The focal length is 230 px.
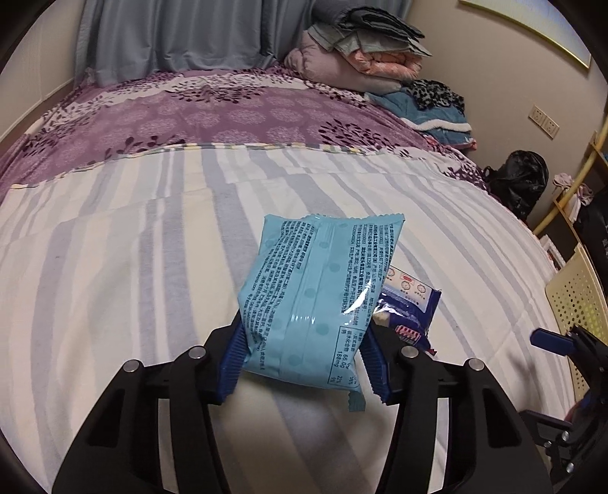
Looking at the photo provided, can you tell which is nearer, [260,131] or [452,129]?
[260,131]

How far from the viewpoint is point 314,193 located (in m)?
0.25

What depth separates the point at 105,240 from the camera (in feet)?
0.50

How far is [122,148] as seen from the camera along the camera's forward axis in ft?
1.10

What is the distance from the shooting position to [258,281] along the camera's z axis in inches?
4.22

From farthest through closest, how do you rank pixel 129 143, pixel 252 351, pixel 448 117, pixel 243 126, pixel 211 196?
pixel 448 117 > pixel 243 126 > pixel 129 143 > pixel 211 196 > pixel 252 351

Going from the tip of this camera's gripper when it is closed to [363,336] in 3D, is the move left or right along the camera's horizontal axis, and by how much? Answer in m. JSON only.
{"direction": "right", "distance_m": 0.025}

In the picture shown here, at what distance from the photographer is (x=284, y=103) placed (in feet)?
2.10

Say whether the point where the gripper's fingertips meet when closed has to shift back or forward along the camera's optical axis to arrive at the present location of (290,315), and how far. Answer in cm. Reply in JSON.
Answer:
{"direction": "back", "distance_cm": 3.7}

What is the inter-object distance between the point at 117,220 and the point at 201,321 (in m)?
0.14

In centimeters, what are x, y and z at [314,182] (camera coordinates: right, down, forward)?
(1.5, -7.7, 26.5)

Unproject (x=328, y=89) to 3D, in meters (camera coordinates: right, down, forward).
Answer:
(0.124, -0.737, 0.890)

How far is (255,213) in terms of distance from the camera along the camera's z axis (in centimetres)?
21.0

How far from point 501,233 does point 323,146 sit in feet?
1.33

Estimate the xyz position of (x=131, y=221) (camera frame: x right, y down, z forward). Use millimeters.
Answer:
(-155, -25, 172)

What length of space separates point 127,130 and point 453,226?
2.201 feet

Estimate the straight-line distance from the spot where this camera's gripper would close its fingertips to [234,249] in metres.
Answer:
0.08

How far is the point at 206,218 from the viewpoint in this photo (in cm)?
19.2

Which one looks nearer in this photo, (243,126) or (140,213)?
(140,213)

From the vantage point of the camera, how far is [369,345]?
0.09 m

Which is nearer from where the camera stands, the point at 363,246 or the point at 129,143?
the point at 363,246

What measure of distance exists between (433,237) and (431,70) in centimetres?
147.3

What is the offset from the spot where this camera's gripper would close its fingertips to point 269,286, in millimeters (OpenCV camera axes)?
(-14, -18, -26)

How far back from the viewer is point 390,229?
113mm

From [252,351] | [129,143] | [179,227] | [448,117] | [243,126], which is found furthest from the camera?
[448,117]

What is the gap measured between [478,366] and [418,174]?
561 mm

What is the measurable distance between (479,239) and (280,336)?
32.4cm
